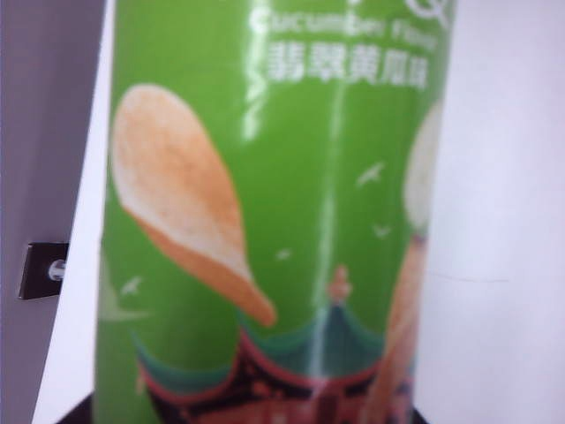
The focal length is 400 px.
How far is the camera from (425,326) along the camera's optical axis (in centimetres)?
18.7

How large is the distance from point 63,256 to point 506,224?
2.174ft

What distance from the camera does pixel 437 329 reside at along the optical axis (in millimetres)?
185

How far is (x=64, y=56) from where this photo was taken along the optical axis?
24.21 inches

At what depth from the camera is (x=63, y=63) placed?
2.012ft

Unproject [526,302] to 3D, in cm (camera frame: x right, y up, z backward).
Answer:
(10.3, -3.9, -17.6)

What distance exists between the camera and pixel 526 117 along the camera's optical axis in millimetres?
184

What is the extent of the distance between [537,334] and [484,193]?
0.065m

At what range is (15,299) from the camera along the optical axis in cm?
59.3

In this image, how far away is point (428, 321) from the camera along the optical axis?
187mm

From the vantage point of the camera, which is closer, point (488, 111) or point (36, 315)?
point (488, 111)

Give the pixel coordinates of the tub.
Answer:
(282, 177)

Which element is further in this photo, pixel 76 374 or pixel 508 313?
pixel 76 374

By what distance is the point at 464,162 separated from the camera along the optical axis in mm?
190

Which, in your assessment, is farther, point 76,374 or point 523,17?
point 76,374

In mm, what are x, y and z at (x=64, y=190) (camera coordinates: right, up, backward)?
(-361, 36, -647)

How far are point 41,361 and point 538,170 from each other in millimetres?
743

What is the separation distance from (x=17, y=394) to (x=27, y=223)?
269 millimetres
